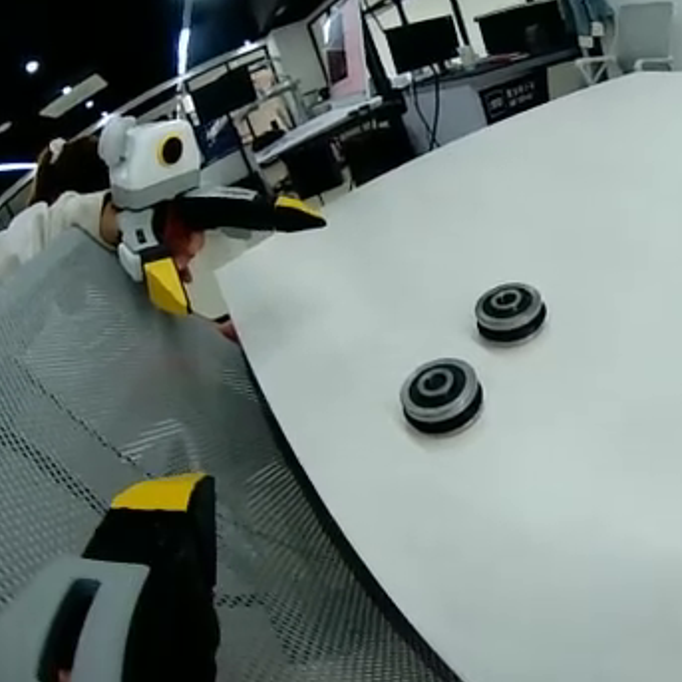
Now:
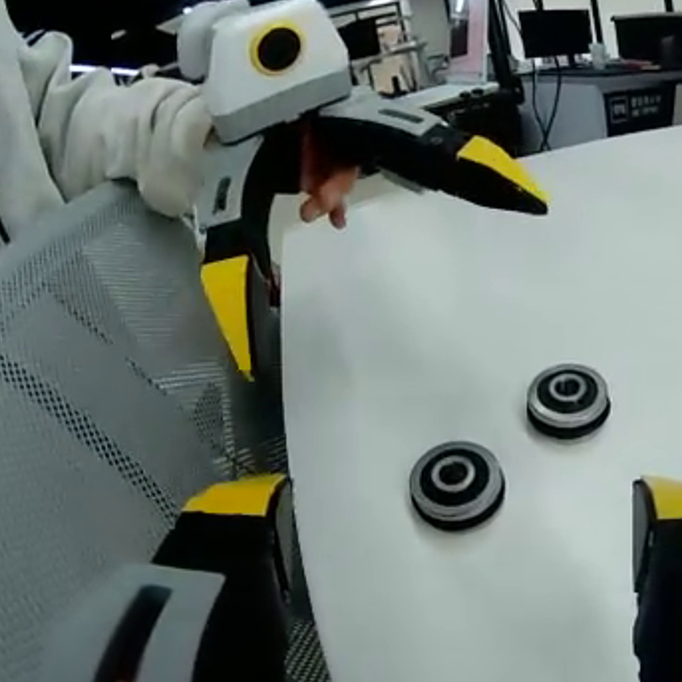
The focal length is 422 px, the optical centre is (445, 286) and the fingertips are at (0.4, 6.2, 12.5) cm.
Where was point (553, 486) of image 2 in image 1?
[515, 379]
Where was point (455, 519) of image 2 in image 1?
[445, 417]
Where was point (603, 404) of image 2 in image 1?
[538, 306]
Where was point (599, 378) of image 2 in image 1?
[532, 289]
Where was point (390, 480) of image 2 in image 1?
[380, 403]
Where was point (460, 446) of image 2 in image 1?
[437, 362]
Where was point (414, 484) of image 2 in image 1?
[404, 398]
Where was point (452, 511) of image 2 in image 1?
[440, 411]
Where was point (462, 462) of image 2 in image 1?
[441, 372]
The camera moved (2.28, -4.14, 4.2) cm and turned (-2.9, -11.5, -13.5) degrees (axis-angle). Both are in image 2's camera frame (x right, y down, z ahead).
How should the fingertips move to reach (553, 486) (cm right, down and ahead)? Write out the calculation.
Match in image 1: (515, 379)
Lens distortion: too large to triangulate
Estimated depth ≈ 17.7 cm
Right of the camera ≈ 5.1 cm
Down from the camera ≈ 9.4 cm
Offset = (right, down, depth) - fingertips = (5.1, 9.4, 17.7) - (0.4, 6.2, 12.5) = (4.7, 3.2, 5.2) cm
Between the fingers? no
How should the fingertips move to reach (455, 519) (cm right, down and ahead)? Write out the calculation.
Match in image 1: (445, 417)
Lens distortion: too large to triangulate
Estimated depth ≈ 15.8 cm
Right of the camera ≈ 0.4 cm
Down from the camera ≈ 9.8 cm
Offset = (right, down, depth) - fingertips = (0.4, 9.8, 15.8) - (0.4, 6.2, 12.5) = (0.0, 3.6, 3.3) cm
Between the fingers? no
